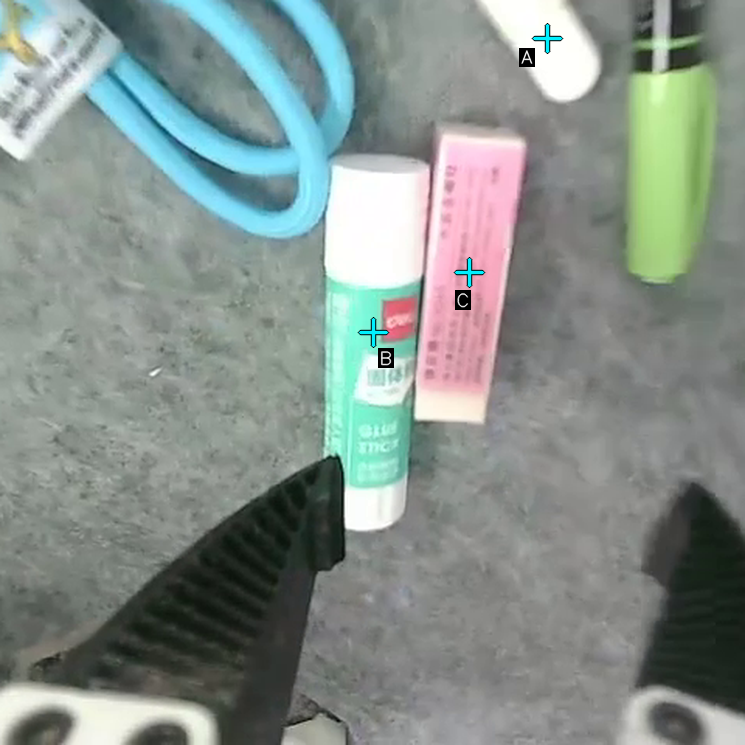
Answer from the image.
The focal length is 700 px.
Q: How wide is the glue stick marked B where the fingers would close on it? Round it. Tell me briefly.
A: 0.02 metres, roughly.
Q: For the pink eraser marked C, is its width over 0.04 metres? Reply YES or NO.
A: NO
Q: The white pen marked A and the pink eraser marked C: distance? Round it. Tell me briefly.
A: About 0.04 metres.
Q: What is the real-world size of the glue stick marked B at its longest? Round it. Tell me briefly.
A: Somewhere around 0.08 metres.
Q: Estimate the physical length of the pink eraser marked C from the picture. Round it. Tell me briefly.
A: That's around 0.06 metres.
